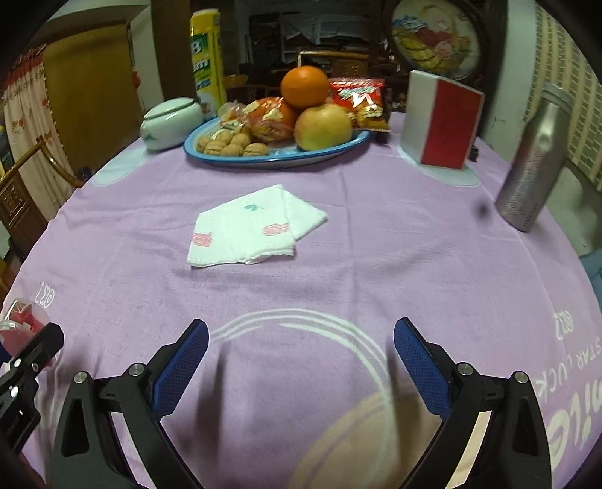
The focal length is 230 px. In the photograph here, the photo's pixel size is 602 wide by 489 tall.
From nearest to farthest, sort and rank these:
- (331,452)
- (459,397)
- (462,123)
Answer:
(459,397), (331,452), (462,123)

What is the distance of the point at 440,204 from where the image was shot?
0.230 m

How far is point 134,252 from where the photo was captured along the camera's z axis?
18.5 cm

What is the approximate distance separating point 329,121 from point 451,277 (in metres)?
0.230

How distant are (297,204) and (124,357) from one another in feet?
0.659

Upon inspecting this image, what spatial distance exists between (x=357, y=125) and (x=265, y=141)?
0.477 ft

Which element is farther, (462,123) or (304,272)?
(462,123)

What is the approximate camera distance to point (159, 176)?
0.932ft

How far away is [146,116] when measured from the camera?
0.314 metres

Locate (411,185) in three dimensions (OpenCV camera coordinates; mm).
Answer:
(134, -87, 255)

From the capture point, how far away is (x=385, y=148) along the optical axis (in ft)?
1.077

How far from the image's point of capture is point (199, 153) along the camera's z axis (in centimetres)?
30.0

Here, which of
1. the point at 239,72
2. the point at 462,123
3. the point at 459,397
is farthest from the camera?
the point at 239,72

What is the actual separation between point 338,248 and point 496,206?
0.254 meters

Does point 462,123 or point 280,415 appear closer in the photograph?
point 280,415

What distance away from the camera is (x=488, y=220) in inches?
8.51

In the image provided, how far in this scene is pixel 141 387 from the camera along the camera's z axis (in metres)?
0.056

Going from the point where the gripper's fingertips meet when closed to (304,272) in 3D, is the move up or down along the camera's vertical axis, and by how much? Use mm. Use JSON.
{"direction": "up", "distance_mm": 24}

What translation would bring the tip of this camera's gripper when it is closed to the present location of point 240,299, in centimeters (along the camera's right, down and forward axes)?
(-4.5, -0.6, 2.6)

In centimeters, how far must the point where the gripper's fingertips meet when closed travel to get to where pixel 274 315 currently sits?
2.7

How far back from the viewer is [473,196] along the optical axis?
25.0 centimetres

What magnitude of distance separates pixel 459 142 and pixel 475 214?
0.132 meters

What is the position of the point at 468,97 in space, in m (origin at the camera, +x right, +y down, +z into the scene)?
(0.233, -0.222, 0.202)

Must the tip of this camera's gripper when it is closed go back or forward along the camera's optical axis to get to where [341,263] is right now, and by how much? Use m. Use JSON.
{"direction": "forward", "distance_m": 0.045}

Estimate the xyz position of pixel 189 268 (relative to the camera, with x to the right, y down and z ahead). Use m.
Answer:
(-0.093, 0.010, 0.173)

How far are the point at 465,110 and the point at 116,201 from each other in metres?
0.523

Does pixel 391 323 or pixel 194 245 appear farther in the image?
pixel 194 245
